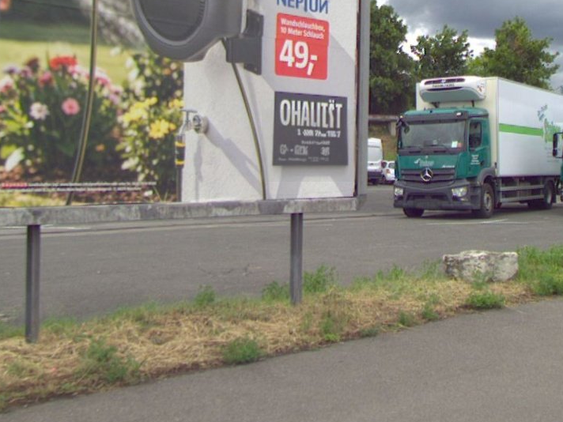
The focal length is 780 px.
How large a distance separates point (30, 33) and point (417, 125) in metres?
19.2

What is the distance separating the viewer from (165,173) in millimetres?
5680

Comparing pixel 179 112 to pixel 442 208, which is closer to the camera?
pixel 179 112

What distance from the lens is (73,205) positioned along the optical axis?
5166 millimetres

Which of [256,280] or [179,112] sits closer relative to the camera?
[179,112]

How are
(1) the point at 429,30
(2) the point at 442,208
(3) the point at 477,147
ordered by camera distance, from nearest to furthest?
(3) the point at 477,147 < (2) the point at 442,208 < (1) the point at 429,30

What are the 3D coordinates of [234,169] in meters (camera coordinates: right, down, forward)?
(-0.37, -0.31, 6.08)

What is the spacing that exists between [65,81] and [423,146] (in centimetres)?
1752

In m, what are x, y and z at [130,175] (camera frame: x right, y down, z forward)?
(-1.05, -0.24, 5.44)

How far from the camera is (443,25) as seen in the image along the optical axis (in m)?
70.2

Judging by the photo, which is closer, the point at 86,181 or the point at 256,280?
the point at 86,181

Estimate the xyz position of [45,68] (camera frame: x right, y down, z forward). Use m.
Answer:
(-1.54, -0.90, 5.05)

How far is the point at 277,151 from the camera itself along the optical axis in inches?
250

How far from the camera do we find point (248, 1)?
6031 mm

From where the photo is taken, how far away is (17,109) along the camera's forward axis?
16.2 ft

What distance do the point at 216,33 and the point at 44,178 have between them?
1691mm

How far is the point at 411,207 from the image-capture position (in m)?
23.1

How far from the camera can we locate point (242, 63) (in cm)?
609

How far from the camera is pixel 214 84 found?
5.93 m

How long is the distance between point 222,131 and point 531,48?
59.3 meters

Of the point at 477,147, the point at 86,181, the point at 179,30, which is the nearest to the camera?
the point at 86,181

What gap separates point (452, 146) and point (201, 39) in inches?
644

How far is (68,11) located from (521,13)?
61.8 metres
